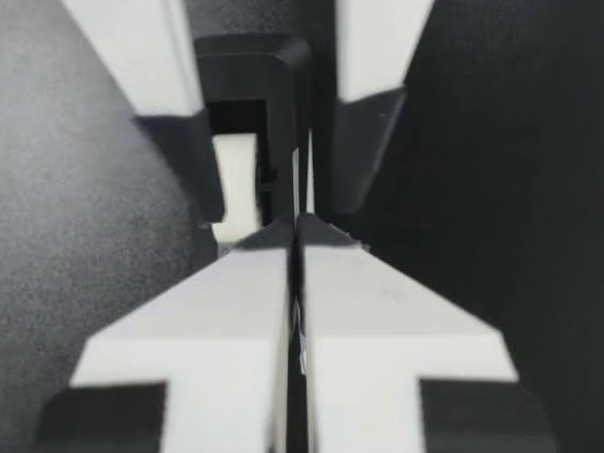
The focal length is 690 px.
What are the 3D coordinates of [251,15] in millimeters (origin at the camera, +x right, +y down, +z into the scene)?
(-25, -106, 349)

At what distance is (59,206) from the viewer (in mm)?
367

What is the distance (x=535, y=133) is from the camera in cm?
35.0

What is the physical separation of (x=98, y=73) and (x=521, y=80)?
0.705 feet

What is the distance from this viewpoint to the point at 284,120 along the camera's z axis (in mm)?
308

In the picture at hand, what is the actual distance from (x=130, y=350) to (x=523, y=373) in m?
0.333

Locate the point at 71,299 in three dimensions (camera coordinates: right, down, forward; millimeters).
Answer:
(-126, 40, 373)

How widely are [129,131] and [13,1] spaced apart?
89mm

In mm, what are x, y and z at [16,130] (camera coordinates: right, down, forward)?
(-151, -51, 363)

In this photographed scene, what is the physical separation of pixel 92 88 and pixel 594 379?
30.2 cm

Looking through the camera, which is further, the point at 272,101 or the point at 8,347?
the point at 8,347

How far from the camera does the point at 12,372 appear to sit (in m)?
0.380

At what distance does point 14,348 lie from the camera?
378 millimetres

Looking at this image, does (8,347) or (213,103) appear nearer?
(213,103)

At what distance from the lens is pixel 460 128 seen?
35.2 cm

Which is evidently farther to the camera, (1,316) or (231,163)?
(1,316)

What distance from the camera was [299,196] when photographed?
1.073 feet

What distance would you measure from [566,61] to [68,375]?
12.11 inches

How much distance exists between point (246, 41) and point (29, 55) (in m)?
0.124

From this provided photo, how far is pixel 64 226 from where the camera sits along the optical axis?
1.209 feet

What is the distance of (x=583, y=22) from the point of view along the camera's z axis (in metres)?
0.343
